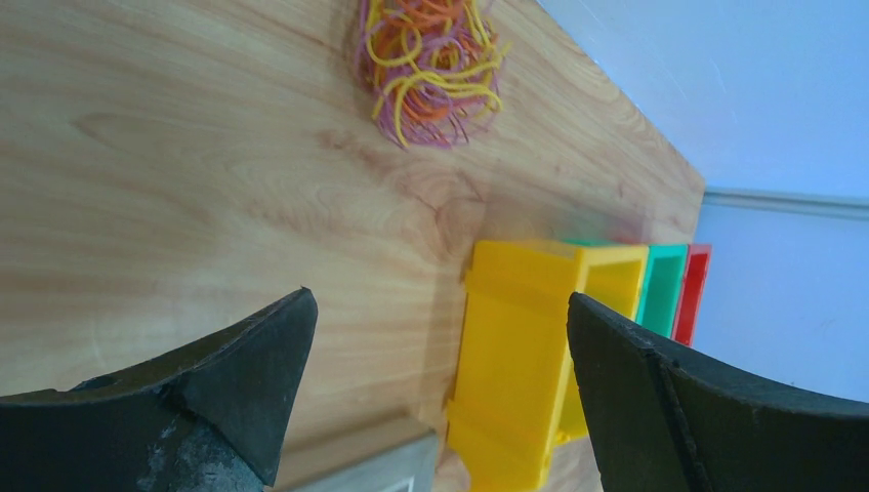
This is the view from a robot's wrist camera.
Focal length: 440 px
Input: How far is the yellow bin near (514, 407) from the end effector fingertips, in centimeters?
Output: 14.6
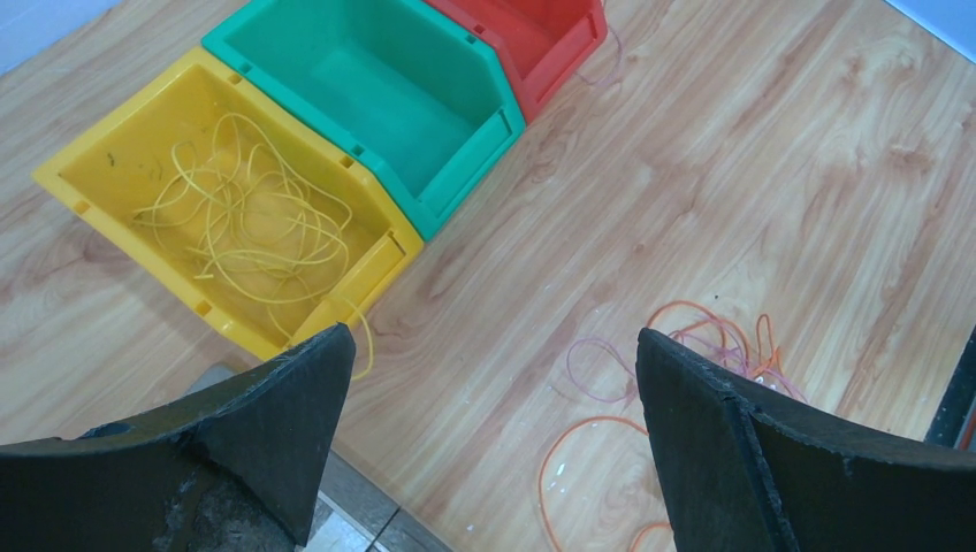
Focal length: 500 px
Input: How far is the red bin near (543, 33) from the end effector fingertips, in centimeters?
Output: 37.1
